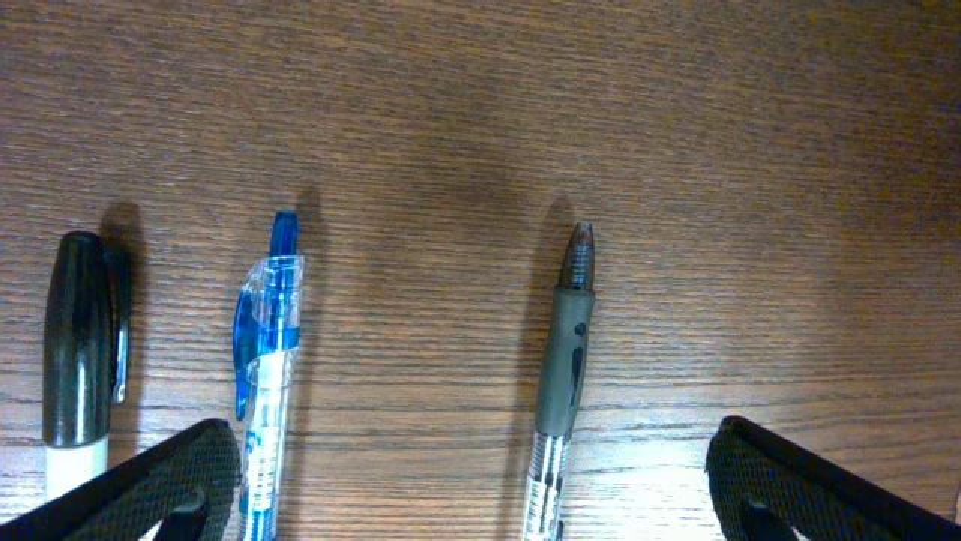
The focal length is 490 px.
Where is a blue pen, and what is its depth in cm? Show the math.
Pixel: (268, 302)
Opposite edges: (236, 374), (290, 377)
Size in the image = sqrt((290 - 236)^2 + (377 - 374)^2) = 54 px
Physical size: about 1.4 cm
Depth = focal length * physical size / size in the image = 490 * 1.4 / 54 = 12.7 cm
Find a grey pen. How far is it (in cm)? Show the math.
Pixel: (565, 352)
Opposite edges: (541, 379), (581, 385)
Size in the image = sqrt((581 - 541)^2 + (385 - 379)^2) = 40 px
Physical size: about 1.0 cm
Depth = focal length * physical size / size in the image = 490 * 1.0 / 40 = 12.2 cm
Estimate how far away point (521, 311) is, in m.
0.133
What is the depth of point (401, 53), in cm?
11.9
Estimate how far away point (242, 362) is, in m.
0.120
